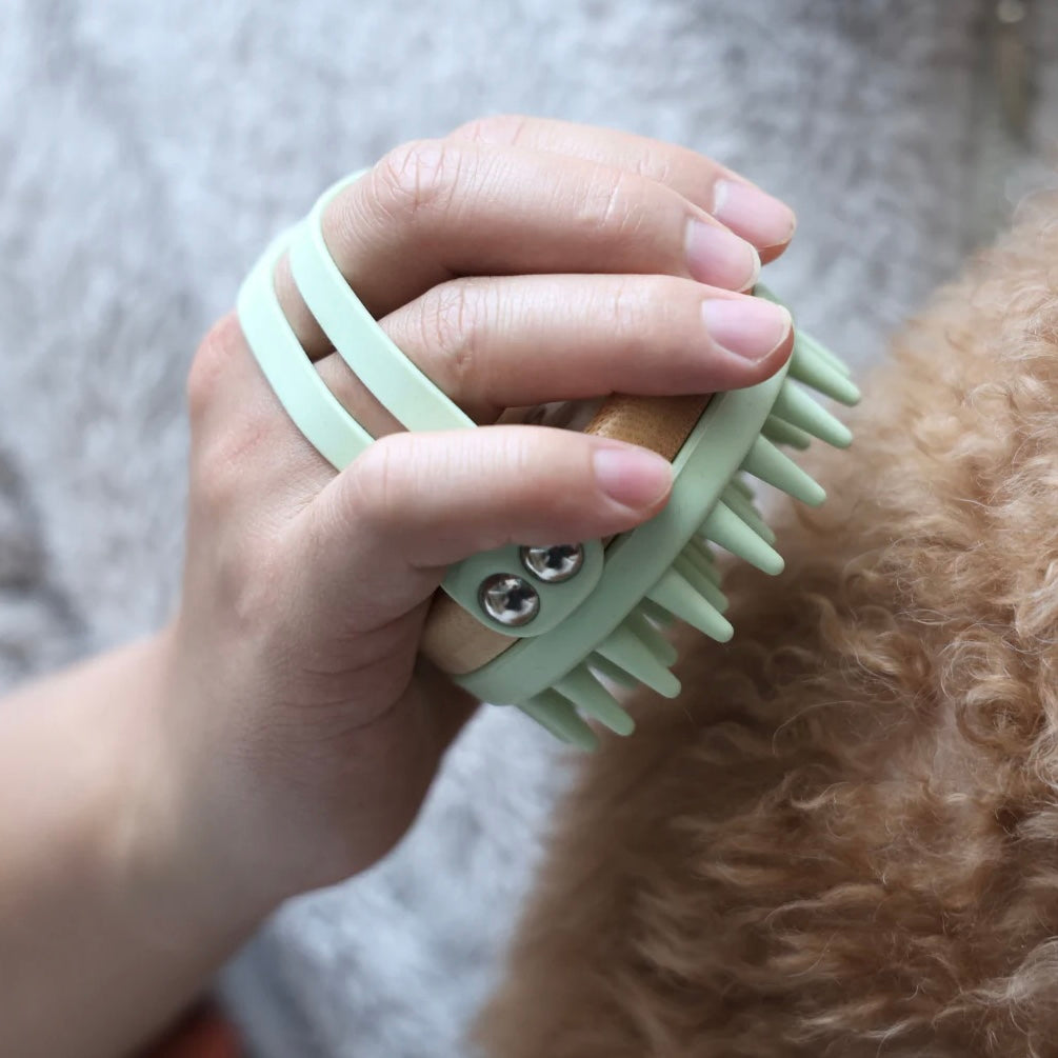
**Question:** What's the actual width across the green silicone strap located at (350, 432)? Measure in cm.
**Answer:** About 2.1 cm across.

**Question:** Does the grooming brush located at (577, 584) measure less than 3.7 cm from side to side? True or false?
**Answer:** false

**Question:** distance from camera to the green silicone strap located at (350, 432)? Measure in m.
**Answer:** Looks like 0.292 m.

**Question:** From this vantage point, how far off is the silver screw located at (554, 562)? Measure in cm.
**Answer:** 27.5 cm.

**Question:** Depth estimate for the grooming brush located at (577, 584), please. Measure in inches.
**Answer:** 10.8 in.

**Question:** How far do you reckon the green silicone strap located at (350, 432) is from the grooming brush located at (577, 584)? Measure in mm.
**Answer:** approx 47 mm

